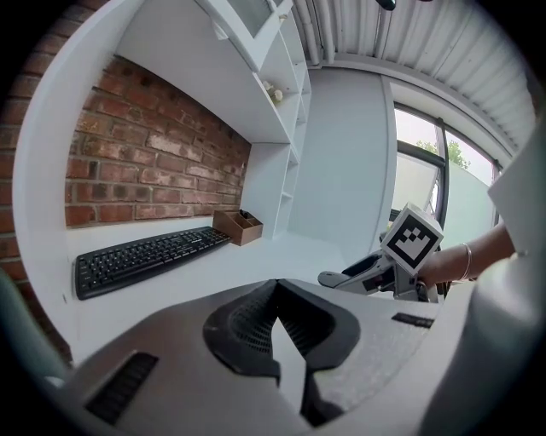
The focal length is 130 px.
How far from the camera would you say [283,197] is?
90.1cm

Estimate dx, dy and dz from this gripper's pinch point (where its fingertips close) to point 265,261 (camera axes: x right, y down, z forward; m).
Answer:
(-0.036, 0.097, 0.308)

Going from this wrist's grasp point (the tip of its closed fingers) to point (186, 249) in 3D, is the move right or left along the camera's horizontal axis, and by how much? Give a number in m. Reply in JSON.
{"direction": "left", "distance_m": 0.246}

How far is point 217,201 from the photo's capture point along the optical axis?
64.9cm

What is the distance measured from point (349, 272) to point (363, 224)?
0.958 meters

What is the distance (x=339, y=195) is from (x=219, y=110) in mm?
1021

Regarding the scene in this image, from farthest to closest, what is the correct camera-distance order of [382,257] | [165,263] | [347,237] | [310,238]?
[347,237] > [310,238] > [165,263] > [382,257]

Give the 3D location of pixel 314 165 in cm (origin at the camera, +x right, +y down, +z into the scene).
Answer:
(35.0, -45.2, 105.2)

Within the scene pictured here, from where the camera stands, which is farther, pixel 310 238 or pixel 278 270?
pixel 310 238

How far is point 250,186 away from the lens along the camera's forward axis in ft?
2.251

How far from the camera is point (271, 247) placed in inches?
22.10

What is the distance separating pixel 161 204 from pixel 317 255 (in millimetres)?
673

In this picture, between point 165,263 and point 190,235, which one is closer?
point 165,263

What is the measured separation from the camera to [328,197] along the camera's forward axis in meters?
1.044

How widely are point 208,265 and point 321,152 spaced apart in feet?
3.819

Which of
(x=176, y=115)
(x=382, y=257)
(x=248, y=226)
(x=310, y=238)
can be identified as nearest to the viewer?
(x=382, y=257)

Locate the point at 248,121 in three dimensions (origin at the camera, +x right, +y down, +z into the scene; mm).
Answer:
(-104, -393, 450)

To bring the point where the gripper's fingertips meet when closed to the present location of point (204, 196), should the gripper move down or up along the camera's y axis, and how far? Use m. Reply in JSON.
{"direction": "up", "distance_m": 0.153}

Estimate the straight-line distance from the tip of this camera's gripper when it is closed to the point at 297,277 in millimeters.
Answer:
285

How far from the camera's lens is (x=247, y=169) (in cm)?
68.6

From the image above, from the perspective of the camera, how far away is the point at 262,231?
679 mm

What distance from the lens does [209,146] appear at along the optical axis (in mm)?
506

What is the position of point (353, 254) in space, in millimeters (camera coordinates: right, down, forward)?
(710, 332, 1025)

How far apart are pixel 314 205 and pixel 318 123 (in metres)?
0.783

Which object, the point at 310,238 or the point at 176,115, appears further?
the point at 310,238

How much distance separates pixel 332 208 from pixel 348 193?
19.0 centimetres

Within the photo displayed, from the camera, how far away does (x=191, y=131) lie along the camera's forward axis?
0.402 metres
